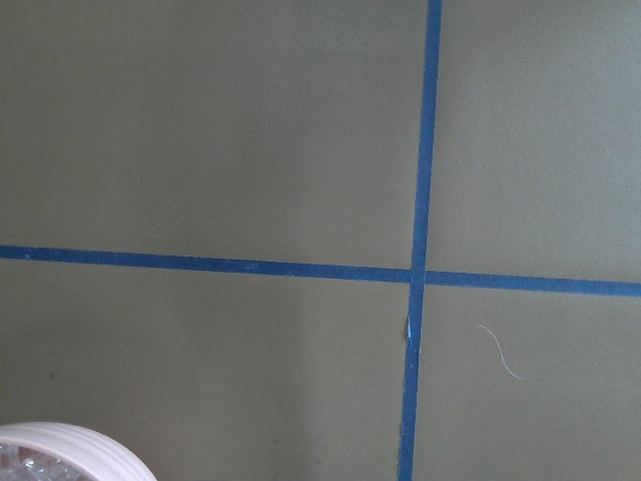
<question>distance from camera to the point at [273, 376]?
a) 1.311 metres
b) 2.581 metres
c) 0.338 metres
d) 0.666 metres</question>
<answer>c) 0.338 metres</answer>
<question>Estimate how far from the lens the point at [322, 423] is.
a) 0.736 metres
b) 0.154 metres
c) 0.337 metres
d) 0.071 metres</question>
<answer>c) 0.337 metres</answer>
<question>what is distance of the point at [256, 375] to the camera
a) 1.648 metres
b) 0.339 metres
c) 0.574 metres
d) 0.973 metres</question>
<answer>b) 0.339 metres</answer>
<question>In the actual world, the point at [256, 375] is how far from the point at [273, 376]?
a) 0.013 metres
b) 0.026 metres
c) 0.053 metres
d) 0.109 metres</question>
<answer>a) 0.013 metres</answer>
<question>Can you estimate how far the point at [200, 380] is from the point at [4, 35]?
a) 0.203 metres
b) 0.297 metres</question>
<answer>b) 0.297 metres</answer>
